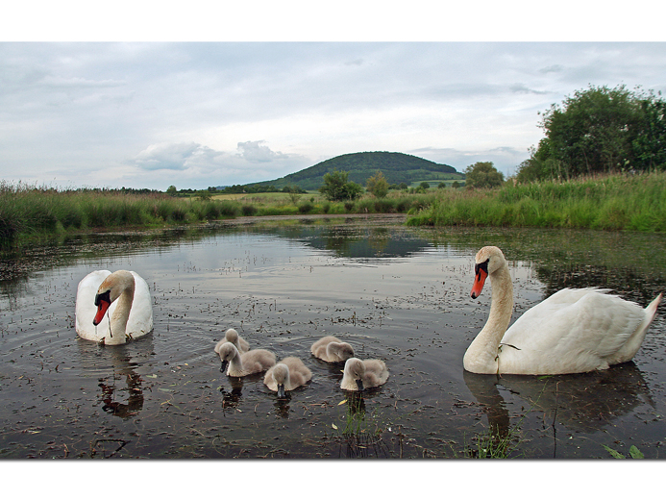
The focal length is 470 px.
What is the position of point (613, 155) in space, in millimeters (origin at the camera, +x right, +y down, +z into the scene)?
(7145, -2410, 11993)

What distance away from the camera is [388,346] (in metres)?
5.61

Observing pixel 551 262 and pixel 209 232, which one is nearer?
pixel 551 262

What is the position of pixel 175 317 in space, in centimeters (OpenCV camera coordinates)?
(-236, 102, 705)

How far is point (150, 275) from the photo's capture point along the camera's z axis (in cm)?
1057

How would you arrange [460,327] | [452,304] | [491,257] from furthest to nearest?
[452,304]
[460,327]
[491,257]

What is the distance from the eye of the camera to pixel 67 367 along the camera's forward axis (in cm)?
504

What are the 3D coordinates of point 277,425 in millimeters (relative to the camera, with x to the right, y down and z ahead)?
(-447, 1404, 3767)

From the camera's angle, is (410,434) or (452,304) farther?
(452,304)

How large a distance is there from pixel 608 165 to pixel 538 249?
2.94 meters

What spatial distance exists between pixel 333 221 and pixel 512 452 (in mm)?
35042

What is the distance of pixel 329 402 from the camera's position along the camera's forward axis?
13.9ft

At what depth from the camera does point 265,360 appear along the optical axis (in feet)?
16.6

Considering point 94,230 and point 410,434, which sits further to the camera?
point 94,230

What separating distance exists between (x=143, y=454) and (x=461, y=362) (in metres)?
3.22

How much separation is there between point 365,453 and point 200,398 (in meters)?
1.69

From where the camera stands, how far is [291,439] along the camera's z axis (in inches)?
139

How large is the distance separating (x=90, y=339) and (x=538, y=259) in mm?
10039

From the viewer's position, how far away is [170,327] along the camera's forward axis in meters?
6.56

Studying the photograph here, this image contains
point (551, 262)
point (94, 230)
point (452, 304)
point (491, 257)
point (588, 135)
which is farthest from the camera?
point (94, 230)

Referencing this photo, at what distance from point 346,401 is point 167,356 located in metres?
2.33

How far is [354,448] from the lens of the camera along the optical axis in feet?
11.2

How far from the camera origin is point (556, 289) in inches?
325
